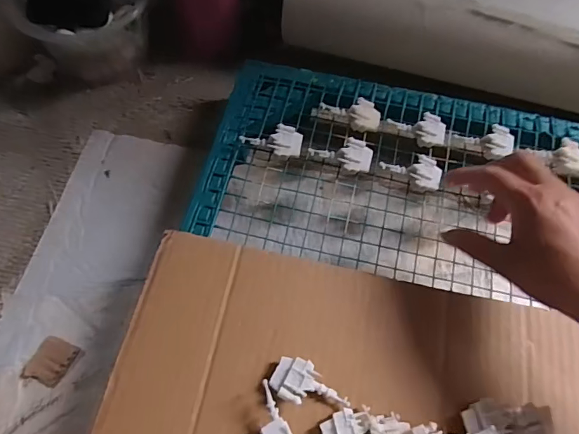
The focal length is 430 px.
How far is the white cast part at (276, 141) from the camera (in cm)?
37.7
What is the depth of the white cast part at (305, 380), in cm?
29.6
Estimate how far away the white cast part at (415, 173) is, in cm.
37.6
